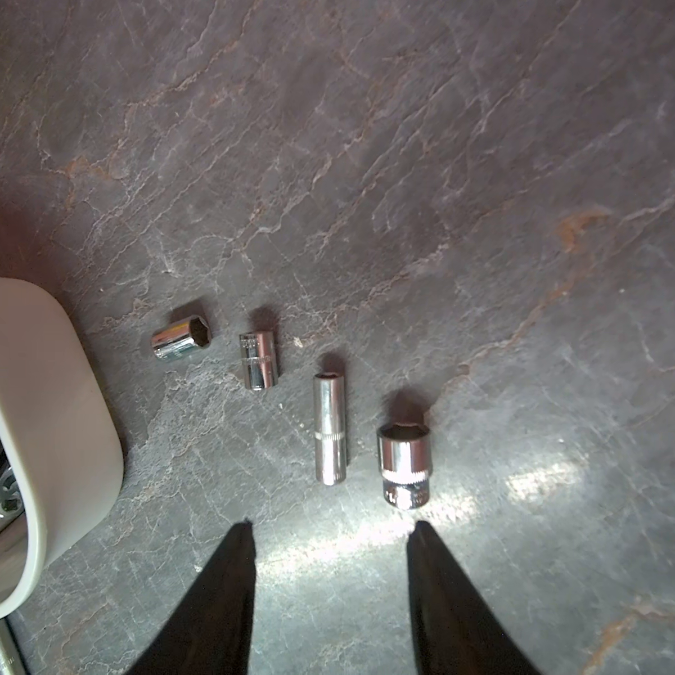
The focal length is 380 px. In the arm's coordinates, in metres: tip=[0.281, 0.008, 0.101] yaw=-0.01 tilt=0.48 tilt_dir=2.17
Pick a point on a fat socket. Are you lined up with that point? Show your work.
Fat socket: at (403, 464)
Spot straight below the gripper: (377, 441)
Error right in the picture ≈ 0.012 m
Error up in the picture ≈ -0.007 m
Picture right, in the arm's axes = (cos(yaw), sin(yaw)) = (cos(-0.01), sin(-0.01)) = (1.000, -0.010)
Picture up, in the arm's axes = (-sin(yaw), cos(yaw)) = (0.010, 1.000)
Move = error right · picture right + error up · picture up = 0.012 · (1.000, -0.010) + (-0.007) · (0.010, 1.000) = (0.012, -0.007) m
Target = tip + move = (0.281, 0.008) + (0.012, -0.007) = (0.293, 0.001) m
Length of the move = √(0.012² + (-0.007)²) = 0.014 m
Lined up (within 0.02 m)? 0.014 < 0.02, so yes
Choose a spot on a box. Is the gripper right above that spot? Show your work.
Box: at (55, 374)
Spot straight below the gripper: (377, 441)
Error right in the picture ≈ -0.163 m
Error up in the picture ≈ 0.021 m
Picture right, in the arm's axes = (cos(yaw), sin(yaw)) = (cos(-0.01), sin(-0.01)) = (1.000, -0.010)
Picture up, in the arm's axes = (-sin(yaw), cos(yaw)) = (0.010, 1.000)
Move = error right · picture right + error up · picture up = -0.163 · (1.000, -0.010) + 0.021 · (0.010, 1.000) = (-0.163, 0.023) m
Target = tip + move = (0.281, 0.008) + (-0.163, 0.023) = (0.118, 0.031) m
Length of the move = √((-0.163)² + 0.023²) = 0.165 m
Lined up (within 0.02 m)? 0.165 ≥ 0.02, so no
